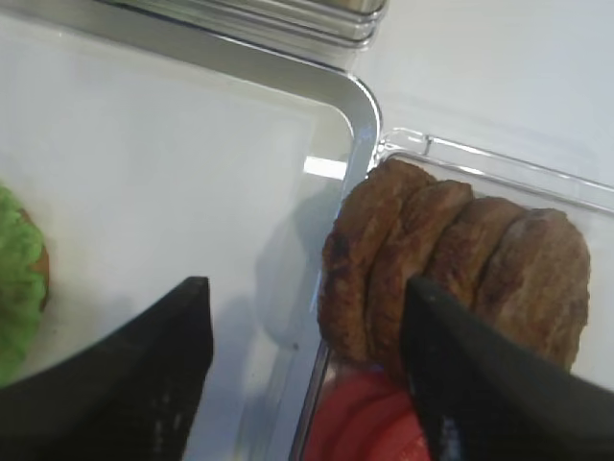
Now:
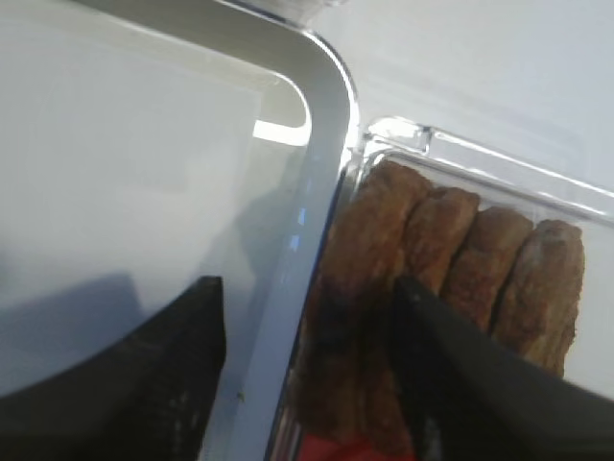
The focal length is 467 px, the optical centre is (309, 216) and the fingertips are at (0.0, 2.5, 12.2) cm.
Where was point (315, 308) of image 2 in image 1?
[328, 249]
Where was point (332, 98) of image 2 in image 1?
[365, 120]
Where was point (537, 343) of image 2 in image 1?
[516, 294]
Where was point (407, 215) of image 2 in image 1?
[406, 196]
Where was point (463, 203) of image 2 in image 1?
[454, 188]
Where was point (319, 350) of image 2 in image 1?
[332, 277]
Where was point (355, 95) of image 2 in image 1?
[380, 116]
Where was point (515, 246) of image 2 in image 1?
[501, 223]
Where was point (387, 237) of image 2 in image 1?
[381, 204]
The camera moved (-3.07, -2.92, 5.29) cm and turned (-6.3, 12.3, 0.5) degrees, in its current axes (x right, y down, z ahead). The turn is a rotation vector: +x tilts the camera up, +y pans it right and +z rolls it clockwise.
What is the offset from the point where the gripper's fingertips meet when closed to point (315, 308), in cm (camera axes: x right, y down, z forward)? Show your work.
In image 1: (328, 249)
Lens distortion: small
With the camera's turn undone = (328, 249) rotated by (6.3, -12.3, -0.5) degrees = (227, 198)
Shift in y = 198 − 308 = -110 px
Pixels from centre = 198 − 216 = -18 px
Depth = (focal length × move down − pixels from centre × move ahead) / shift = (467 × (-2.92) − (-18) × 5.29) / (-110) = (-1363.64 − (-95.22)) / (-110) = -1268.42 / (-110) = 11.5 cm
Right of the camera = (x − centre x) × depth / focal length = (315 − 309) × 11.5 / 467 = 0.1 cm
Down from the camera = (y − centre y) × depth / focal length = (308 − 216) × 11.5 / 467 = 2.3 cm
From the fingertips = (right, down, depth) − fingertips = (0.1, 2.3, 11.5) − (0.0, 2.5, 12.2) = (0.1, -0.2, -0.7) cm
Would the fingertips close on that exact spot? yes
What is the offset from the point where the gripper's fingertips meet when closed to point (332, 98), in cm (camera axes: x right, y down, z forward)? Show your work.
In image 1: (365, 120)
Lens distortion: small
With the camera's turn undone = (365, 120) rotated by (6.3, -12.3, -0.5) degrees = (263, 65)
Shift in x = 263 − 332 = -69 px
Pixels from centre = 263 − 309 = -46 px
Depth = (focal length × move right − pixels from centre × move ahead) / shift = (467 × (-3.07) − (-46) × 5.29) / (-69) = (-1433.69 − (-243.34)) / (-69) = -1190.35 / (-69) = 17.3 cm
Right of the camera = (x − centre x) × depth / focal length = (332 − 309) × 17.3 / 467 = 0.9 cm
Down from the camera = (y − centre y) × depth / focal length = (98 − 216) × 17.3 / 467 = -4.4 cm
From the fingertips = (right, down, depth) − fingertips = (0.9, -4.4, 17.3) − (0.0, 2.5, 12.2) = (0.9, -6.9, 5.1) cm
Would the fingertips close on that exact spot? no
